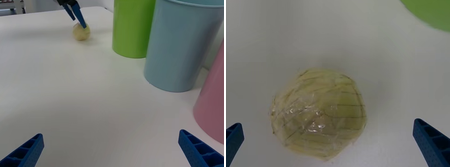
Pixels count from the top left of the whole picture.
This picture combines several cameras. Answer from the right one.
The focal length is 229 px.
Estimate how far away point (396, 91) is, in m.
0.213
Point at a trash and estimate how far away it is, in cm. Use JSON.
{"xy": [318, 112], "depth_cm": 13.9}
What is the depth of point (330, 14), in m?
0.222
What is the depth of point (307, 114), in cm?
14.0
